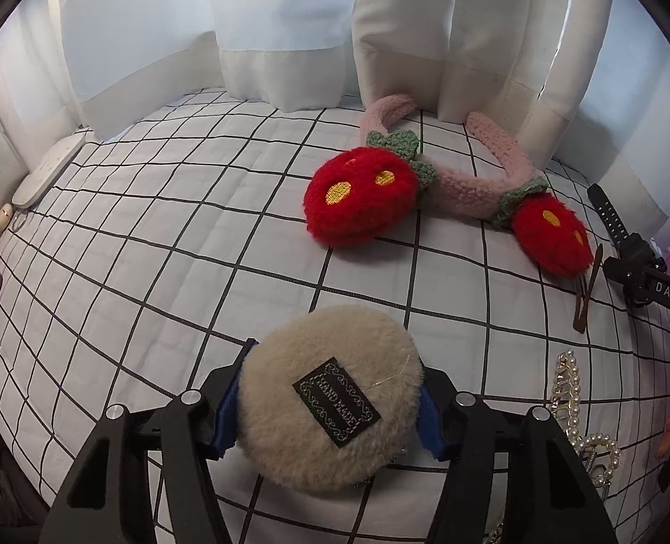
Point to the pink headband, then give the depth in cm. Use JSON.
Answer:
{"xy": [477, 187], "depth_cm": 14.7}

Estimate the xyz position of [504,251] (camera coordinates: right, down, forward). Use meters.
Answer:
(0.114, -0.014, 0.160)

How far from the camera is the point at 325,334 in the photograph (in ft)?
0.30

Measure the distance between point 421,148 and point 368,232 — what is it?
0.12 metres

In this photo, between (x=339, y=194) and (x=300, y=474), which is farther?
(x=339, y=194)

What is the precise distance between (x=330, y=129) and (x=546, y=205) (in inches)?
7.16

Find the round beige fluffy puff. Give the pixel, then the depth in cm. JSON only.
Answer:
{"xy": [329, 379], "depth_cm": 8.5}

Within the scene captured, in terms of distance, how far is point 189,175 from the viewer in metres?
0.19

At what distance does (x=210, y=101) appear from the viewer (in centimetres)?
25.8

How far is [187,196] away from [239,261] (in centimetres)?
7.8

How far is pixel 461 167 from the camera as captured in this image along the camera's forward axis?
20.0cm

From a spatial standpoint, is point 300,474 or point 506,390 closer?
point 300,474

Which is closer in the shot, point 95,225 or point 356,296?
point 356,296

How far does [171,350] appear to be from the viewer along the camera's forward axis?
0.12 meters

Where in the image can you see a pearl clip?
(570, 397)

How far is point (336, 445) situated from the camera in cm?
7.6

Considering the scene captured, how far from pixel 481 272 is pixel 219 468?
0.18 meters

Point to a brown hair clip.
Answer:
[585, 293]

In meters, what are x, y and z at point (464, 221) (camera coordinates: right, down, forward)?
(0.087, -0.034, 0.170)

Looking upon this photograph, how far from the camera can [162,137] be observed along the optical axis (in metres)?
0.22

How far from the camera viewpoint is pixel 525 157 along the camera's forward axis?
6.92 inches
